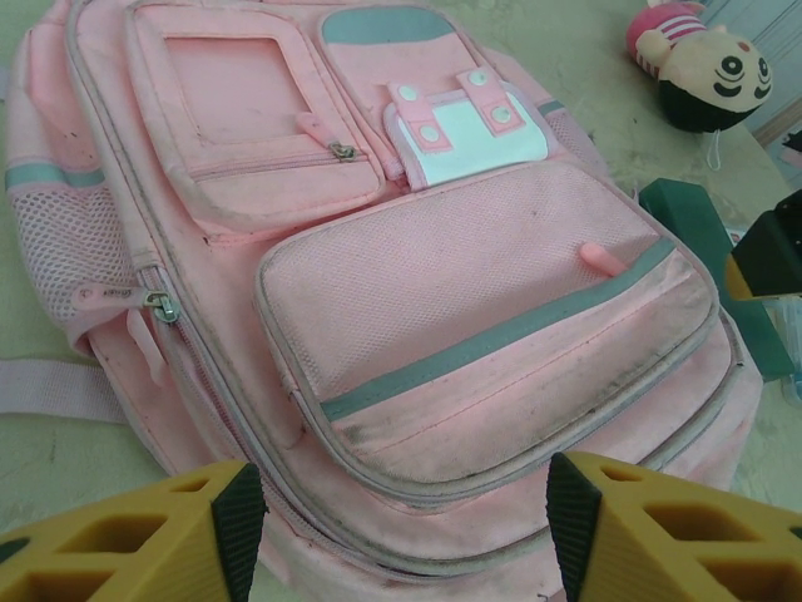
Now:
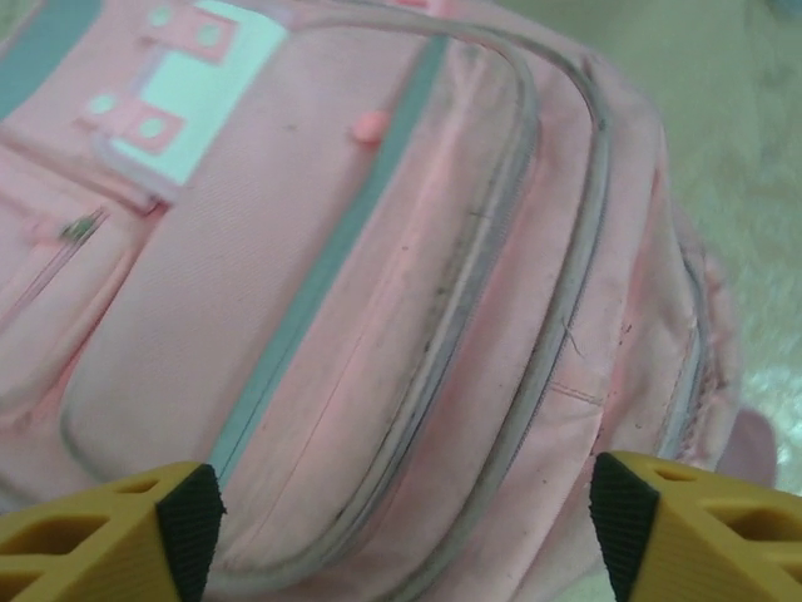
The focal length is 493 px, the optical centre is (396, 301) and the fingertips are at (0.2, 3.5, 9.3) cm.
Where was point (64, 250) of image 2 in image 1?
[325, 155]
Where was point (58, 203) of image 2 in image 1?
[335, 123]
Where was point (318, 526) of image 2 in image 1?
[447, 473]
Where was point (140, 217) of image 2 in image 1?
[385, 178]
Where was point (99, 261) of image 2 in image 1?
[352, 184]
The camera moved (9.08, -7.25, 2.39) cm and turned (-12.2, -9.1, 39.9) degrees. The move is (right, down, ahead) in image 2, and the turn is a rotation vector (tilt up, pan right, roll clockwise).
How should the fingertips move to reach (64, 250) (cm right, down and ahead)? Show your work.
In image 1: (325, 155)
Lens distortion: small
Without the rotation = (325, 155) rotated by (12.2, 9.1, -39.9) degrees = (279, 106)
Shift in x = 279 - 64 = 215 px
Pixels from centre = 279 - 396 = -117 px
Depth = (focal length · move right - pixels from centre · move ahead) / shift = (493 · 9.08 - (-117) · 2.39) / 215 = (4476.44 - (-279.63)) / 215 = 4756.07 / 215 = 22.1 cm
Right of the camera ≈ -15.1 cm
Down from the camera ≈ -2.3 cm
Offset = (right, down, depth) - fingertips = (-15.1, -2.3, 22.1) - (0.2, 3.5, 9.3) = (-15.3, -5.8, 12.8) cm
Would closing now pinch that exact spot? no
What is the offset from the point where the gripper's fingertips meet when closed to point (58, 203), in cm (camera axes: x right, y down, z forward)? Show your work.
In image 1: (335, 123)
Lens distortion: small
Without the rotation = (335, 123) rotated by (12.2, 9.1, -39.9) degrees = (263, 71)
Shift in x = 263 - 58 = 205 px
Pixels from centre = 263 - 396 = -133 px
Depth = (focal length · move right - pixels from centre · move ahead) / shift = (493 · 9.08 - (-133) · 2.39) / 205 = (4476.44 - (-317.87)) / 205 = 4794.31 / 205 = 23.4 cm
Right of the camera ≈ -16.3 cm
Down from the camera ≈ -4.7 cm
Offset = (right, down, depth) - fingertips = (-16.3, -4.7, 23.4) - (0.2, 3.5, 9.3) = (-16.5, -8.2, 14.1) cm
Would closing now pinch that exact spot? no
